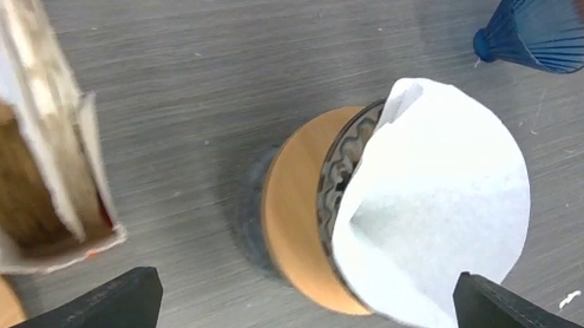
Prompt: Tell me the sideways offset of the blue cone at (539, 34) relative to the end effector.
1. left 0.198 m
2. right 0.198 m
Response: 2.

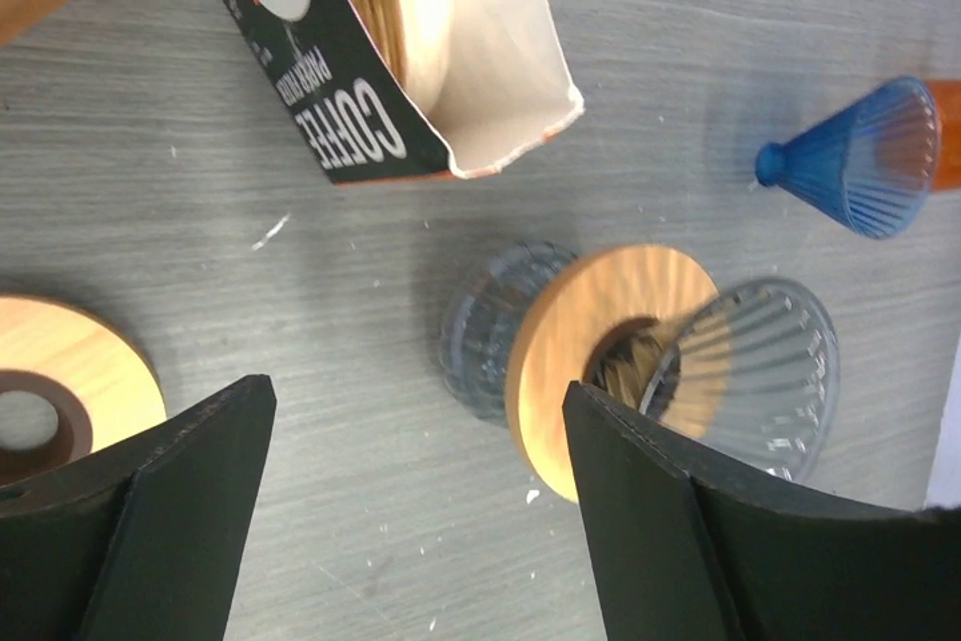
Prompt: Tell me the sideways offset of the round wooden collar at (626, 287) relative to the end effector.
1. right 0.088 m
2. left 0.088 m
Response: 1.

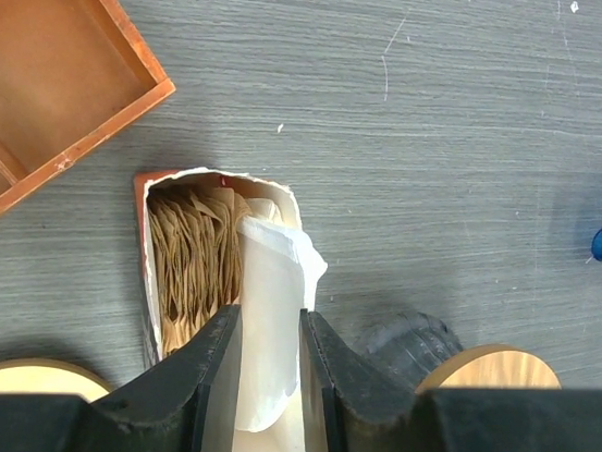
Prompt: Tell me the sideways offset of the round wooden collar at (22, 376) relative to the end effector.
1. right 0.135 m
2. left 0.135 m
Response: 2.

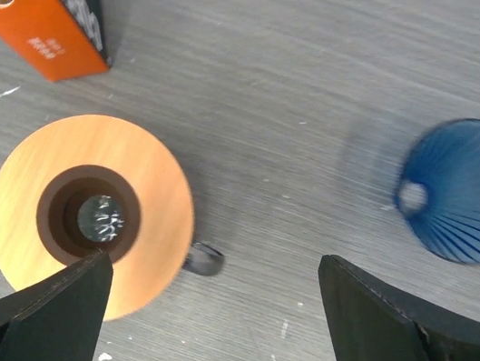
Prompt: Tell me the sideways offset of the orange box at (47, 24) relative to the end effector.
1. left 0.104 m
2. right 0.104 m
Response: 1.

